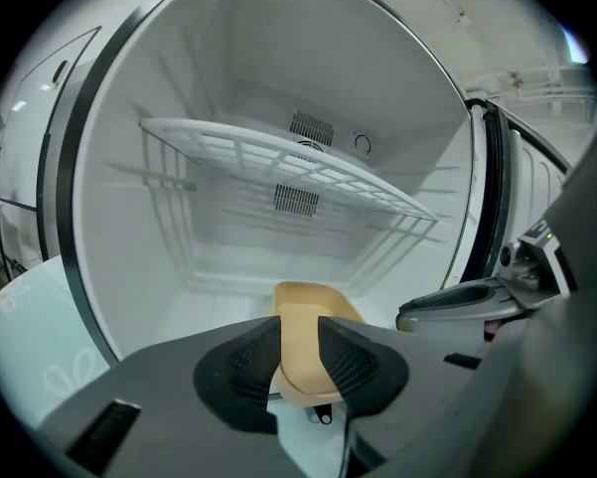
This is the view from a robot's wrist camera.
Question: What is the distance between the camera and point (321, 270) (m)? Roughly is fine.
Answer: 0.34 m

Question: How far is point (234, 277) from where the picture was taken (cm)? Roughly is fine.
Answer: 29 cm

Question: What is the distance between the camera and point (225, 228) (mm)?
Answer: 255 mm

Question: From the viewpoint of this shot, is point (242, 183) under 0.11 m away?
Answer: no

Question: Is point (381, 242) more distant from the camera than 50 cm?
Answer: no

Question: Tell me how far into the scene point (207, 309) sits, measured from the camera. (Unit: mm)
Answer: 218 mm

